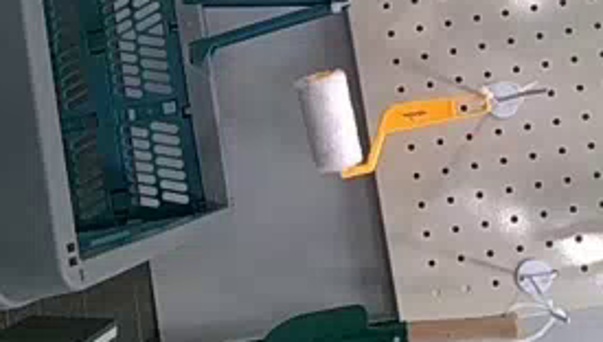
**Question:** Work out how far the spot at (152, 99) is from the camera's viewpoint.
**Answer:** About 367mm.

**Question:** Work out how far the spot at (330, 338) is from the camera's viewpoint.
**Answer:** About 392mm.

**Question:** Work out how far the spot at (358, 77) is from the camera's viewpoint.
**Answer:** About 496mm.

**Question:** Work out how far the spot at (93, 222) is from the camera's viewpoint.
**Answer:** About 377mm.

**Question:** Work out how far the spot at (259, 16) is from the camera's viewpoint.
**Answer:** About 517mm.

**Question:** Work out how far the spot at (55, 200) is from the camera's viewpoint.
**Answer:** About 172mm.

